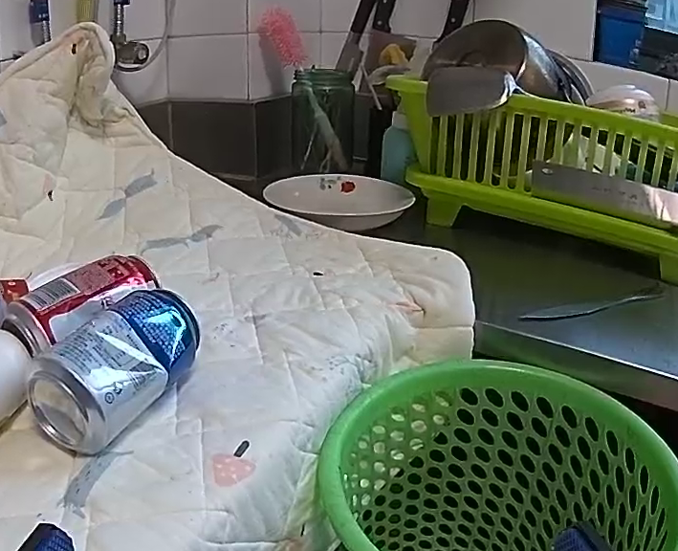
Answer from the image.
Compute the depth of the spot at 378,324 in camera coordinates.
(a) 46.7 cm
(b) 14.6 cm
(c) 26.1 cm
a

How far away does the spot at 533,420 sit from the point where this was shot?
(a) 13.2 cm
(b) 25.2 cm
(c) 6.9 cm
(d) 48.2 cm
d

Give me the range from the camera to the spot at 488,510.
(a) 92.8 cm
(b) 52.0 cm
b

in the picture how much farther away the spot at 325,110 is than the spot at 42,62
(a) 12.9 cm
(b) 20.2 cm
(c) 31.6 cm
c

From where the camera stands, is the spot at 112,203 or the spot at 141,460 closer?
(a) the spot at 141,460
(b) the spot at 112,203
a

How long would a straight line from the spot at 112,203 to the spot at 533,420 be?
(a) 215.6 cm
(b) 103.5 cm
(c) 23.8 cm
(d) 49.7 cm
d

